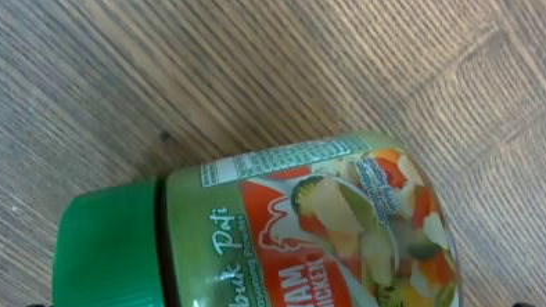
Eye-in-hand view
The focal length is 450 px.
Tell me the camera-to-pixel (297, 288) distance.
8.5 centimeters.

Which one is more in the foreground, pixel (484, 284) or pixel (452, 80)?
Pixel (452, 80).

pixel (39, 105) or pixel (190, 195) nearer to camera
Pixel (190, 195).

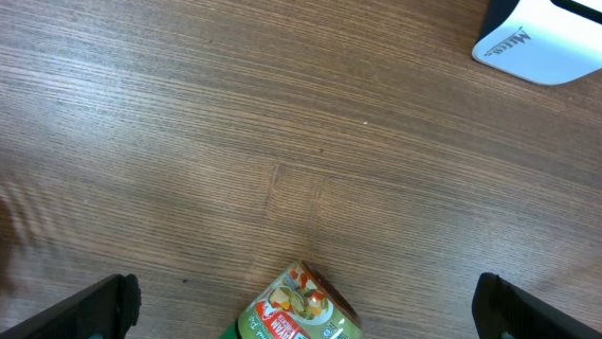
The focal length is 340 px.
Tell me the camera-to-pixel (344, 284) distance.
27.5 centimeters.

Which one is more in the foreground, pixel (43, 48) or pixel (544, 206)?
Pixel (43, 48).

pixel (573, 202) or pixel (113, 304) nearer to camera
Pixel (113, 304).

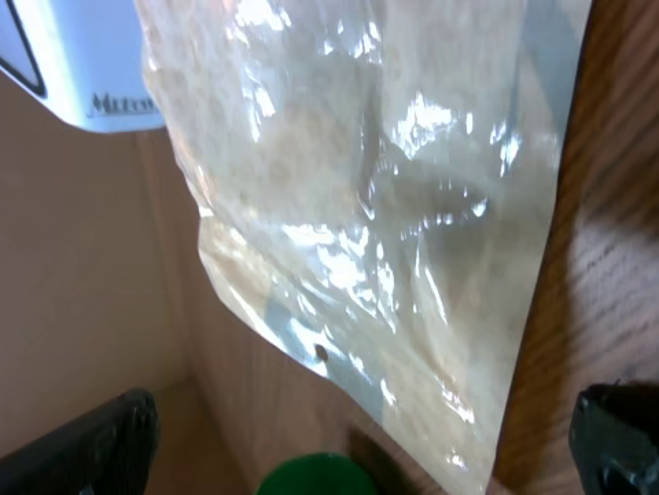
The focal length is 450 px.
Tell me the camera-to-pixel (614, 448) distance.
7.7 centimeters.

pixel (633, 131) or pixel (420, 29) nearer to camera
Pixel (633, 131).

